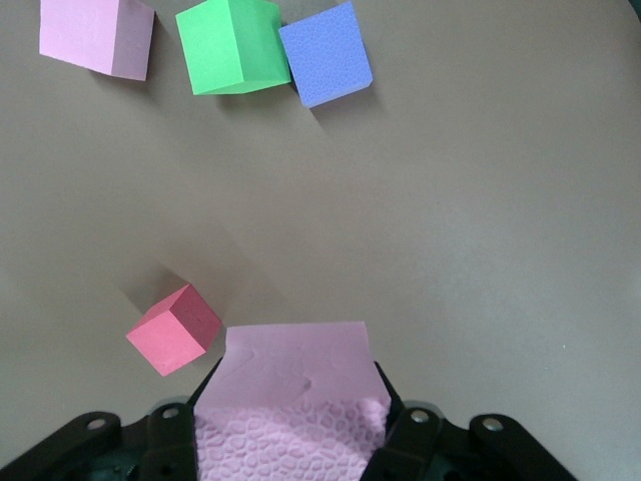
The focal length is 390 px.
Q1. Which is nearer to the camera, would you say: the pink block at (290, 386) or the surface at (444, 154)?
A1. pink block at (290, 386)

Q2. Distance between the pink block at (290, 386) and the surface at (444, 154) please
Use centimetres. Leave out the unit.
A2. 31.5

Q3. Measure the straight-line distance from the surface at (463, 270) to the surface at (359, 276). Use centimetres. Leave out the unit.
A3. 11.3

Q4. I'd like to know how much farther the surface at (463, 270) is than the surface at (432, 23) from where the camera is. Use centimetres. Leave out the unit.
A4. 7.2

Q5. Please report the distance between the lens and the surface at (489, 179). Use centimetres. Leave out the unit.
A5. 38.9

